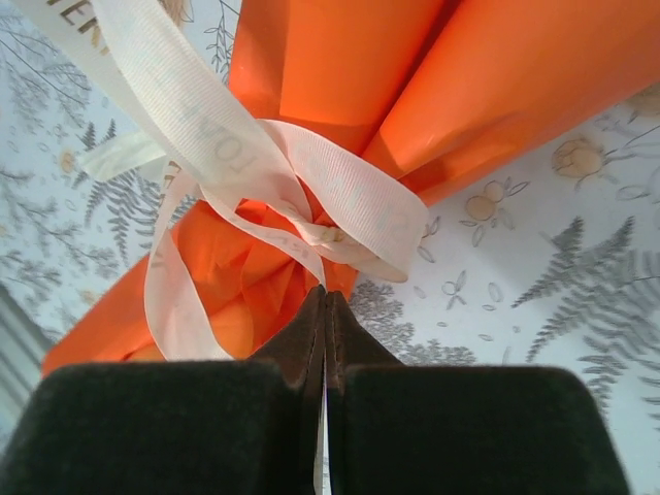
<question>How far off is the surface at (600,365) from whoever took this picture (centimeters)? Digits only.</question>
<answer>18.3</answer>
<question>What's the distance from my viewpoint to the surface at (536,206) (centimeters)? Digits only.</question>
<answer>18.1</answer>
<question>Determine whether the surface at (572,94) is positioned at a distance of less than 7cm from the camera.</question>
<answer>No</answer>
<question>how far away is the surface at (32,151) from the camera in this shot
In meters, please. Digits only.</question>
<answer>0.288</answer>
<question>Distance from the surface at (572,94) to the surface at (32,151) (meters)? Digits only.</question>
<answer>0.333</answer>
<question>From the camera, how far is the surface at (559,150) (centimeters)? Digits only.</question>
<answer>17.4</answer>
